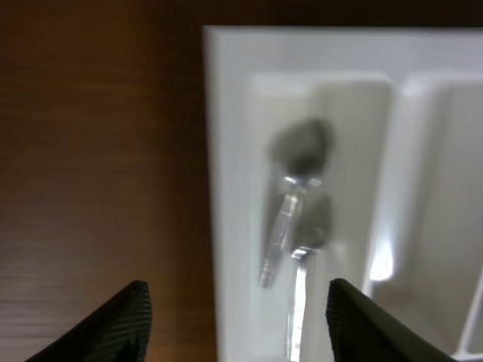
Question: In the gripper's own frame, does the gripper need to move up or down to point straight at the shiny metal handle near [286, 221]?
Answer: down

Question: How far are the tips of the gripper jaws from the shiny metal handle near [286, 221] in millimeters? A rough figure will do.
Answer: about 145 millimetres

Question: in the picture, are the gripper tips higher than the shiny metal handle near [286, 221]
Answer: no

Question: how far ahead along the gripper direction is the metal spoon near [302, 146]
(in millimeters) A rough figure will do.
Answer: about 136 millimetres

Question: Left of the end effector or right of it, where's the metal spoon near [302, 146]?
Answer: right

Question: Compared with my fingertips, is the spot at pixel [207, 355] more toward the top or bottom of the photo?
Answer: bottom

